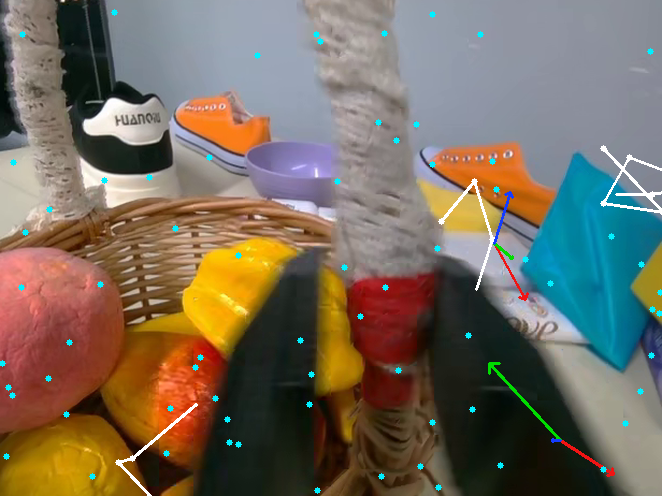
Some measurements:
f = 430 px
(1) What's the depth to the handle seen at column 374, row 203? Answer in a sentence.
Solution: The depth is 7.7 centimetres.
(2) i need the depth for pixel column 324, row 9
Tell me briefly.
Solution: Around 7.1 centimetres.
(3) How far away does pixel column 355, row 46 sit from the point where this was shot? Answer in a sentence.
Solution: I'd say 7.2 centimetres.
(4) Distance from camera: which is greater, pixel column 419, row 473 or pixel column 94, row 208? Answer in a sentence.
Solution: That would be pixel column 94, row 208.
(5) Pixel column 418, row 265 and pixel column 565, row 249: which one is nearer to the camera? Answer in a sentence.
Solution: That would be pixel column 418, row 265.
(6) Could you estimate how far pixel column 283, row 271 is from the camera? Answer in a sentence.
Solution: The depth is 8.7 centimetres.
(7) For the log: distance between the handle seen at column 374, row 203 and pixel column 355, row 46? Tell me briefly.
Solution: About 2.7 centimetres, straight-line.
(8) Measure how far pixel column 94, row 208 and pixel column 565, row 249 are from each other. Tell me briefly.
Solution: Close to 32.4 centimetres.
